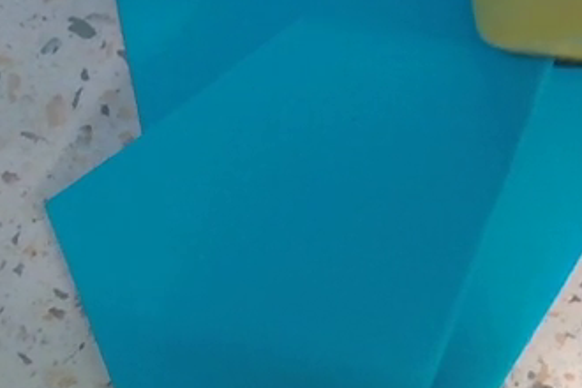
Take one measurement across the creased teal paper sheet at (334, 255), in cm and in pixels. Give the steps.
True size ≈ 8.4 cm
Edge pixels: (53, 225), (565, 281)
Size in pixels = √((565 − 53)² + (281 − 225)²) = 515 px
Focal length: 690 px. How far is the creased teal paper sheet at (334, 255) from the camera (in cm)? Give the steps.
Depth = focal length × true size / size in pixels = 690 × 8.4 / 515 = 11.3 cm
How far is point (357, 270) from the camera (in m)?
0.107
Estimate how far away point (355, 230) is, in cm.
10.7
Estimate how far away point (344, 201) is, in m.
0.108
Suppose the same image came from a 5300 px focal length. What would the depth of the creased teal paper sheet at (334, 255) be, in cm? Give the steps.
Depth = focal length × true size / size in pixels = 5300 × 8.4 / 515 = 86.4 cm
